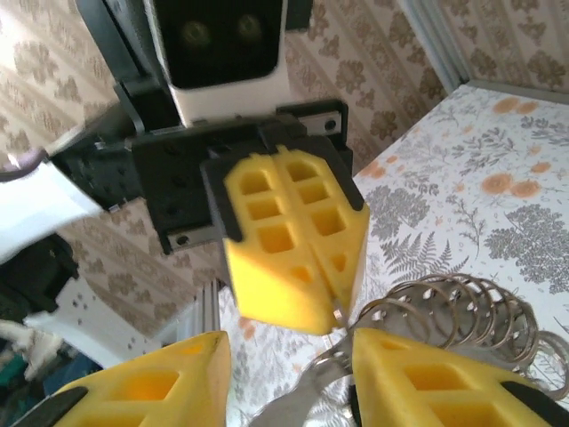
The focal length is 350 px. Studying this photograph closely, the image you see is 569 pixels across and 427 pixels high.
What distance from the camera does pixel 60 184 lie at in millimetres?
249

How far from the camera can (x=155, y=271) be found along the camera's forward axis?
837mm

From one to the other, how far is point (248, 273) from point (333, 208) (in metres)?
0.04

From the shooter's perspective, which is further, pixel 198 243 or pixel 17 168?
pixel 17 168

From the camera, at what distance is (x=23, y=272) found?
1.217 feet

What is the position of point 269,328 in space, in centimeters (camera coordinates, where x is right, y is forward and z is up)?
(-3.1, 62.0, -20.6)

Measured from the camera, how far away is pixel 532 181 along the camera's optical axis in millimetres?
461

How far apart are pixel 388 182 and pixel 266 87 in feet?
1.86

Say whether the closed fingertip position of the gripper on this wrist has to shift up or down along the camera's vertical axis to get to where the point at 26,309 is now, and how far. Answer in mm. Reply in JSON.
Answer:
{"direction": "down", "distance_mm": 68}

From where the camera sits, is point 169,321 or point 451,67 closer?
point 451,67

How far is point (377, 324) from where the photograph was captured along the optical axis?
108 millimetres

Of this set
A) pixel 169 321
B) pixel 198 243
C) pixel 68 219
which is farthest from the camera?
pixel 169 321

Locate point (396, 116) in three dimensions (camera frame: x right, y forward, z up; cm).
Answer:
(24.9, 78.6, 22.0)

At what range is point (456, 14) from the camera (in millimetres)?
634

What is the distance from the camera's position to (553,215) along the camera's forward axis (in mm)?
413

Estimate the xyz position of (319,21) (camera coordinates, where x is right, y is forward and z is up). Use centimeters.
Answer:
(6.3, 66.6, 36.9)

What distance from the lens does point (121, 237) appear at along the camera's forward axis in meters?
0.78

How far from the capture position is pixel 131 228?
775mm

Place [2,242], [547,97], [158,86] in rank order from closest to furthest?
[158,86], [2,242], [547,97]

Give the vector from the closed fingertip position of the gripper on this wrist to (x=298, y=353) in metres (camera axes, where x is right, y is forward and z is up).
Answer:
(0.016, 0.446, -0.183)

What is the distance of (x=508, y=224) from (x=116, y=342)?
1.781 feet

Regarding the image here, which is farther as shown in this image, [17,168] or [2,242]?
[2,242]

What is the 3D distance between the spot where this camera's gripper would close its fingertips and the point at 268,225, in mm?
37

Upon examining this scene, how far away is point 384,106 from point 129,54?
665 mm

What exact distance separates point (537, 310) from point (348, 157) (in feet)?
1.06

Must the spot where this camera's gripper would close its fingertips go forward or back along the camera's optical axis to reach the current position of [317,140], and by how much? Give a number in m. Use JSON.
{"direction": "forward", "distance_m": 0.044}

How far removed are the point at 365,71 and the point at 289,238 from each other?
0.70m
